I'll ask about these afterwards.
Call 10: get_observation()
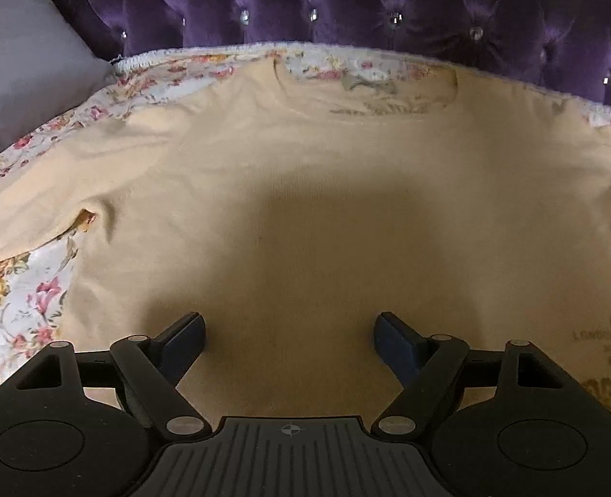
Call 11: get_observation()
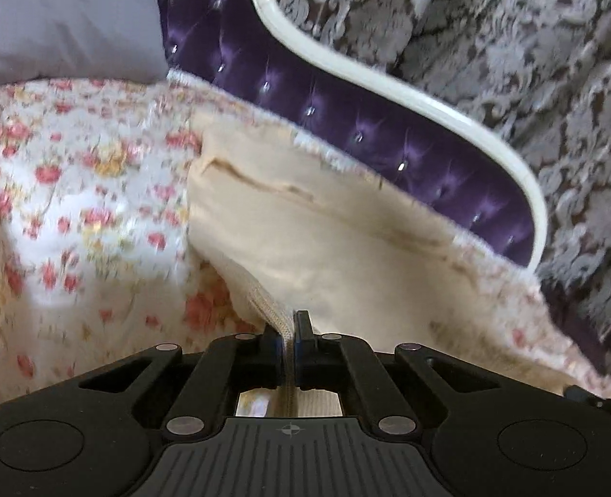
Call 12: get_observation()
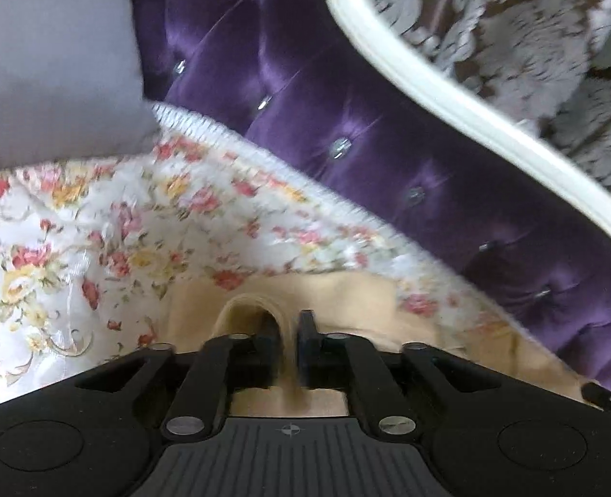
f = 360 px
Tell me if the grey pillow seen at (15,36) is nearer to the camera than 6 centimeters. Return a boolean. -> false
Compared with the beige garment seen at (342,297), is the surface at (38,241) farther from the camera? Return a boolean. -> false
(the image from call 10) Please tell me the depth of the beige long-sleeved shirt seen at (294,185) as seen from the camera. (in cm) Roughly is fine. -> 21
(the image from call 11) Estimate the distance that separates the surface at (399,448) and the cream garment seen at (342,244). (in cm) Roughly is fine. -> 31
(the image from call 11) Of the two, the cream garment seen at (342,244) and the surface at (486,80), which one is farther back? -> surface at (486,80)
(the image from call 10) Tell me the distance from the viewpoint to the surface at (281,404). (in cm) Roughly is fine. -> 13
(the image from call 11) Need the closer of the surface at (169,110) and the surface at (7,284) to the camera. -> surface at (7,284)
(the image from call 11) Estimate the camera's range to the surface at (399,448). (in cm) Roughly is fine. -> 6
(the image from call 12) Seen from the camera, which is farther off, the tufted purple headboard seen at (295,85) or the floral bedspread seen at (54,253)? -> tufted purple headboard
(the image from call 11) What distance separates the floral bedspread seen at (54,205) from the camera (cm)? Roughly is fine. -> 21
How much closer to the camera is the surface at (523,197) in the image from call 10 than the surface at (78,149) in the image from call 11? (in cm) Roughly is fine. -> 6
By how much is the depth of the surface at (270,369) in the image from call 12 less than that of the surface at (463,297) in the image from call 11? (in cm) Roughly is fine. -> 31
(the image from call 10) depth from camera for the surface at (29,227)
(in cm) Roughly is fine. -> 20
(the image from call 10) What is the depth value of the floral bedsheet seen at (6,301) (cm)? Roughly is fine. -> 17
